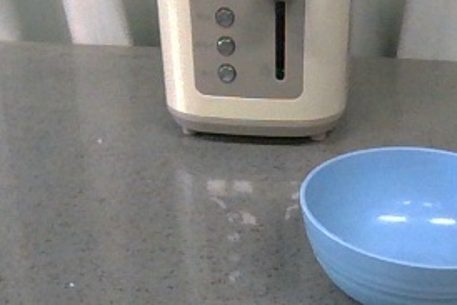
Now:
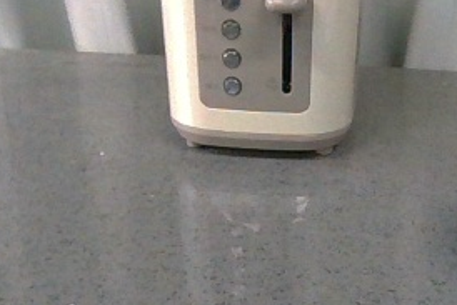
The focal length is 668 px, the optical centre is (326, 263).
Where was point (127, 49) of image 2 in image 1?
[123, 40]
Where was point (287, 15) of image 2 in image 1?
[280, 3]
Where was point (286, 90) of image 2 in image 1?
[279, 77]
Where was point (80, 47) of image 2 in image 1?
[77, 39]
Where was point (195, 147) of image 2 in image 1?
[191, 134]
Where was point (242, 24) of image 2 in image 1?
[236, 11]
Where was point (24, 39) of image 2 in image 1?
[21, 31]
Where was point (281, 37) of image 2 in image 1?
[274, 24]
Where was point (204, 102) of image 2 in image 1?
[199, 89]
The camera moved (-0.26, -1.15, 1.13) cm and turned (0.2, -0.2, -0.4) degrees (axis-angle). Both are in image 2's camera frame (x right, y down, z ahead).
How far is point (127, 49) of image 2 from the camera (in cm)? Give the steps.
In image 1: (123, 40)
Lens distortion: small
With the camera's turn undone = (123, 40) rotated by (-0.2, 0.2, 0.4) degrees = (127, 41)
Disparity in y = 41 - 49 = -8 px, too small to triangulate
Estimated depth ≈ 78.6 cm
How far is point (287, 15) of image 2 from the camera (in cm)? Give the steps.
In image 1: (280, 3)
Lens distortion: small
With the camera's turn undone = (280, 3) rotated by (-0.2, 0.2, 0.4) degrees = (284, 5)
Disparity in y = 5 - 15 = -10 px
Pixels from centre = 5 - 263 = -258 px
Depth = (focal length × move down - pixels from centre × move ahead) / disparity = (668 × (-1.15) - (-258) × 1.13) / (-10) = (-768.2 - (-291.54)) / (-10) = -476.66 / (-10) = 47.7 cm
